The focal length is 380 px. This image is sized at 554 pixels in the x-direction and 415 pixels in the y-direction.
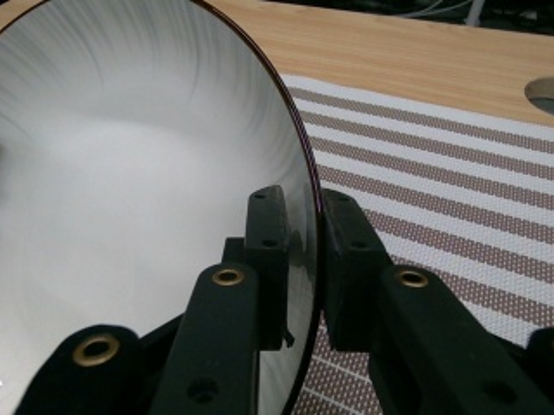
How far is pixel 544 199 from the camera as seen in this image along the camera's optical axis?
0.647ft

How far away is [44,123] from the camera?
0.15m

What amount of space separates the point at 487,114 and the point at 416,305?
22.5 centimetres

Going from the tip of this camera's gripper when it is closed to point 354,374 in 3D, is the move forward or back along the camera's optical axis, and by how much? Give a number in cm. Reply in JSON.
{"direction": "forward", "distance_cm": 3.4}

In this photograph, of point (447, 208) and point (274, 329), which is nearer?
point (274, 329)

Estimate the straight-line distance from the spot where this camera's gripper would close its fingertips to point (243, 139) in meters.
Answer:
0.03

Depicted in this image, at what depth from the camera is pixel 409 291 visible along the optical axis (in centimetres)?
6.8

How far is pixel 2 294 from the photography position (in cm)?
15.3

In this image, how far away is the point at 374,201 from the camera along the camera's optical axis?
202 millimetres

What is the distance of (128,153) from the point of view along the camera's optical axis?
14.7 centimetres

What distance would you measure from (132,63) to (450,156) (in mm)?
178

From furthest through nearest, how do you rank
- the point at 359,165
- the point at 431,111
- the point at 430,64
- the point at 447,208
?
the point at 430,64
the point at 431,111
the point at 359,165
the point at 447,208

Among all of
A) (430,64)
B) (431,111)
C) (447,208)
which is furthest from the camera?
(430,64)

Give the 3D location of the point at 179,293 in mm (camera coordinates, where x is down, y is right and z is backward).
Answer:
(31, -36, -136)

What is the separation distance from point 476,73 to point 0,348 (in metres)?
0.32

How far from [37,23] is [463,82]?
259 millimetres

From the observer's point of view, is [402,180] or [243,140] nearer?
[243,140]

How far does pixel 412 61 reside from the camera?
291 millimetres

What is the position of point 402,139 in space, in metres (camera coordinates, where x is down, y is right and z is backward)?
(-0.042, 0.077, -0.233)

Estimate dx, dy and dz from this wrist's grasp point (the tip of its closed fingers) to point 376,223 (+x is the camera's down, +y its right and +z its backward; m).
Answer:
(0.000, 0.045, -0.080)

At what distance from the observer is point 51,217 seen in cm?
15.9

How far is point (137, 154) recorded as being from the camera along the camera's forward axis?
0.476ft

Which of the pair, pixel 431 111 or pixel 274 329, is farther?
pixel 431 111

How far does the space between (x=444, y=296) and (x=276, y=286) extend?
0.03 m

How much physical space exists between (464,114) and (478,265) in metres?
0.12

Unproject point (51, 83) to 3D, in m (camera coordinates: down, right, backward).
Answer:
(-0.049, -0.089, -0.144)

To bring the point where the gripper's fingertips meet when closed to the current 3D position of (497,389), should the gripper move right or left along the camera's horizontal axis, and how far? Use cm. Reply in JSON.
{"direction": "right", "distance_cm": 2.3}
